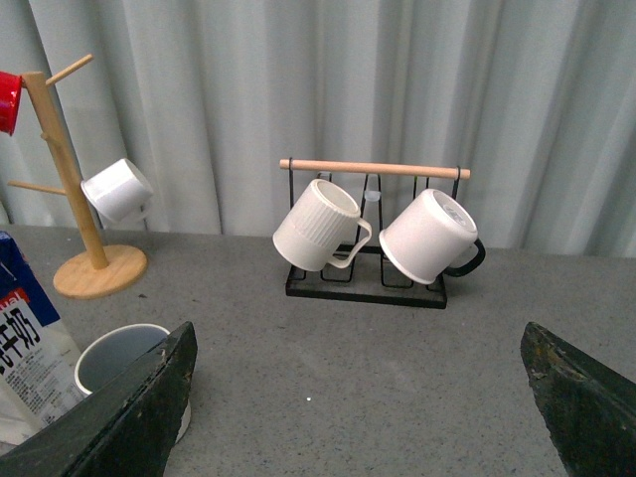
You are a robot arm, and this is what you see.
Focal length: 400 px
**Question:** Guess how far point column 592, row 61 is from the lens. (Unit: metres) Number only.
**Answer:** 0.556

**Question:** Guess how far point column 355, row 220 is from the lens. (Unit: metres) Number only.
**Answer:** 0.493

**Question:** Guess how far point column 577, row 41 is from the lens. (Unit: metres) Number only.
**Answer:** 0.534

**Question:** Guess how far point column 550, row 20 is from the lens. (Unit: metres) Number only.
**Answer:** 0.513

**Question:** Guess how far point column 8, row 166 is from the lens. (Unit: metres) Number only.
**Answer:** 0.690

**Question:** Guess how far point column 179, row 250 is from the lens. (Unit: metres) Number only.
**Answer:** 0.667

